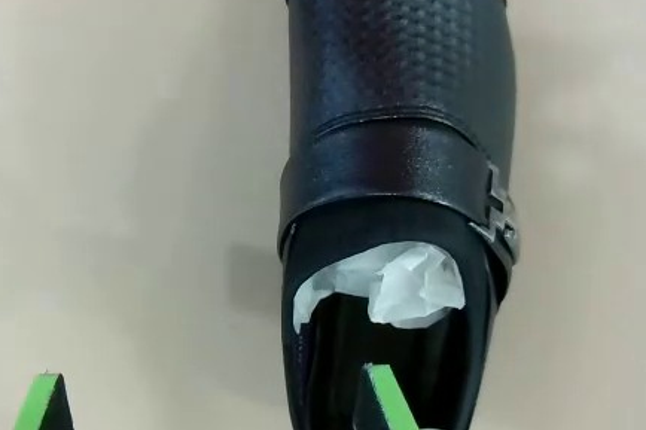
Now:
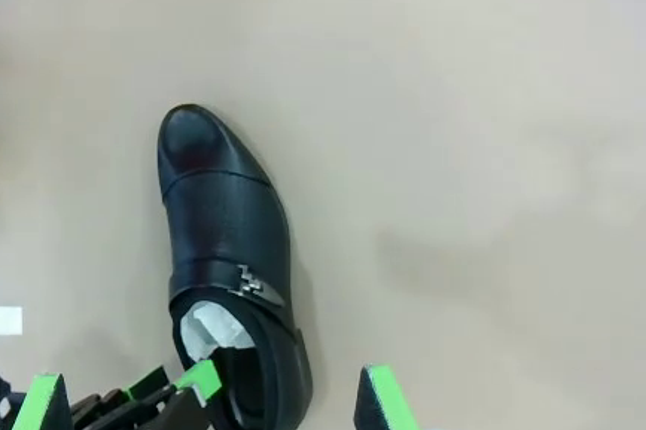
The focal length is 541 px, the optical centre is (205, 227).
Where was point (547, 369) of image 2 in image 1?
out of view
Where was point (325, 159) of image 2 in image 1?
[586, 0]
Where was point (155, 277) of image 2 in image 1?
[201, 111]
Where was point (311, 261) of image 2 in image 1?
[518, 165]
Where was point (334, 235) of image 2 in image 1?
[568, 134]
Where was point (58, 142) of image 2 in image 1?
out of view
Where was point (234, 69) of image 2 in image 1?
out of view
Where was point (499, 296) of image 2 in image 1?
out of view
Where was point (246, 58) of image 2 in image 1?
out of view
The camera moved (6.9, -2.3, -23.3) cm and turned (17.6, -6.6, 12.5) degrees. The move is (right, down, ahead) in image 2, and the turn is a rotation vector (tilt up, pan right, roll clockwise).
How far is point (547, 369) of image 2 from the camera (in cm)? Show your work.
Same point in image 1: out of view, so can't triangulate
Depth ≈ 34.4 cm
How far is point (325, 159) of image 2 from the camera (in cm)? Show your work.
Same point in image 1: (586, 0)
Lens distortion: too large to triangulate
Depth ≈ 41.4 cm
